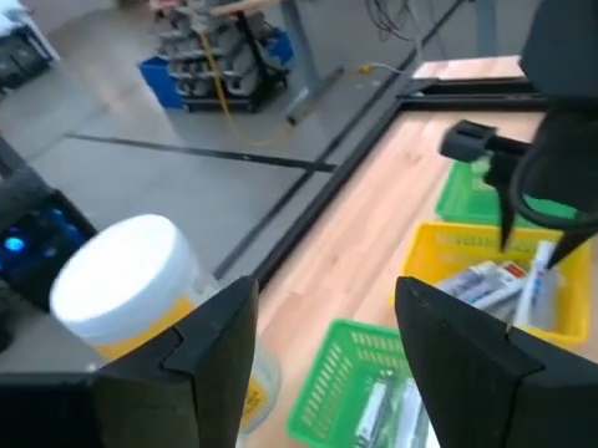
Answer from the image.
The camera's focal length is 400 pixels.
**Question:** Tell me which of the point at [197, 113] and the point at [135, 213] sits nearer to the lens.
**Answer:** The point at [135, 213]

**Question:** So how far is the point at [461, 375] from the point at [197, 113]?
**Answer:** 3657 millimeters

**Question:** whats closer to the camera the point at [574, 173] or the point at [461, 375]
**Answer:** The point at [461, 375]

